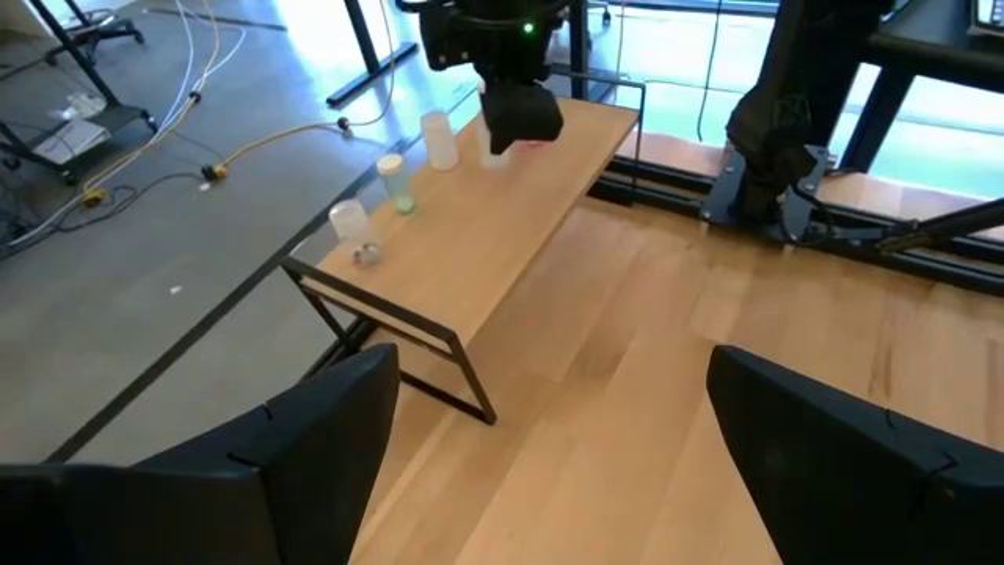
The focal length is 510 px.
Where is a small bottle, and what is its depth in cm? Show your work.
Pixel: (392, 162)
Edges: (387, 154), (405, 214)
Size in pixels = sqrt((405 - 387)**2 + (214 - 154)**2) = 63 px
True size ~ 6.8 cm
Depth = focal length * true size / size in pixels = 510 * 6.8 / 63 = 55.0 cm
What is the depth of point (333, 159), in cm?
252.3
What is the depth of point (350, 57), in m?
3.275
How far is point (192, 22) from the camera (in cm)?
400.9
